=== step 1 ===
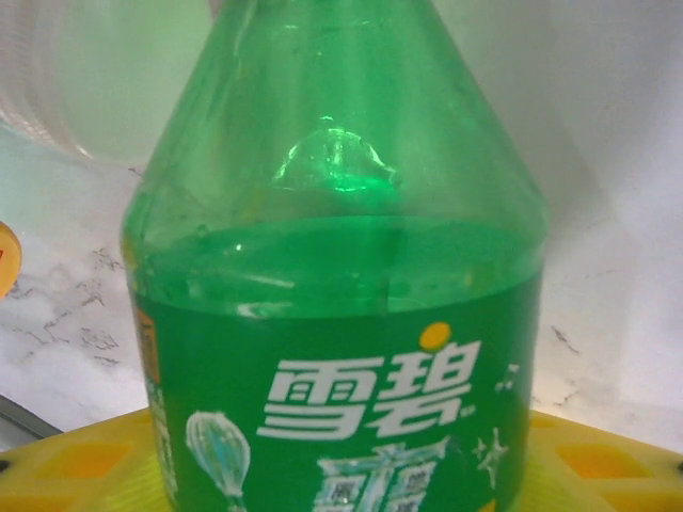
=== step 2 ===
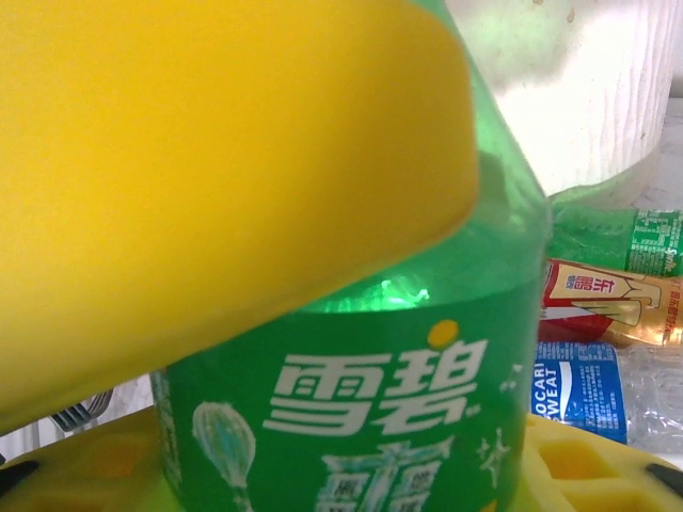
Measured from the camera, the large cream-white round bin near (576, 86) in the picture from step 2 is 11.5 inches away.
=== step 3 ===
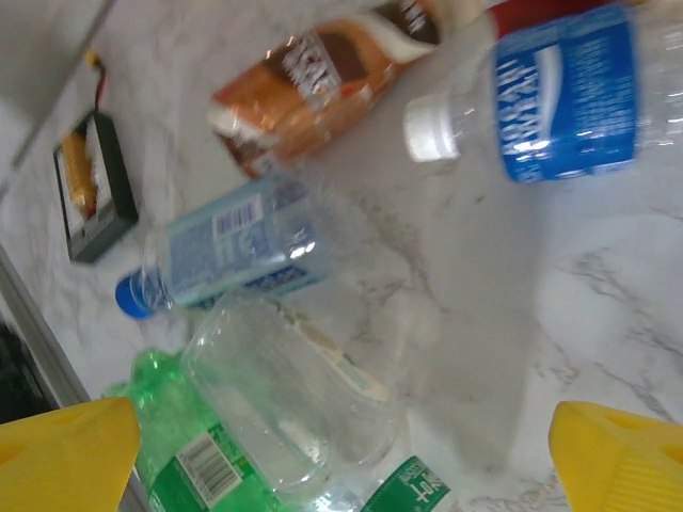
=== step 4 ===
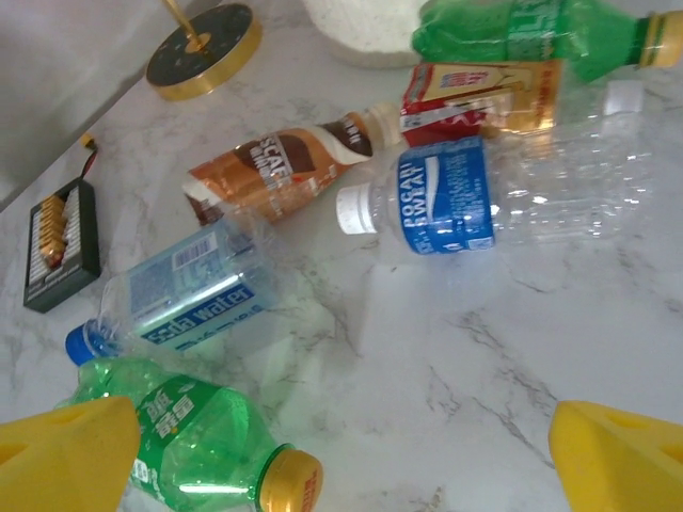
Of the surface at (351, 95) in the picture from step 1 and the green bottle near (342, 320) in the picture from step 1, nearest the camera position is the green bottle near (342, 320) in the picture from step 1.
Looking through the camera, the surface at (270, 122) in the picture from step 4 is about 15.8 inches away.
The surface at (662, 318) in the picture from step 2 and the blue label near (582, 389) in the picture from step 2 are 2.9 inches apart.
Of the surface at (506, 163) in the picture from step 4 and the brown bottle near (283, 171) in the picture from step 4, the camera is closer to the surface at (506, 163) in the picture from step 4.
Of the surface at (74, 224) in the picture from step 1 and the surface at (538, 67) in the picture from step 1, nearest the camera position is the surface at (538, 67) in the picture from step 1.
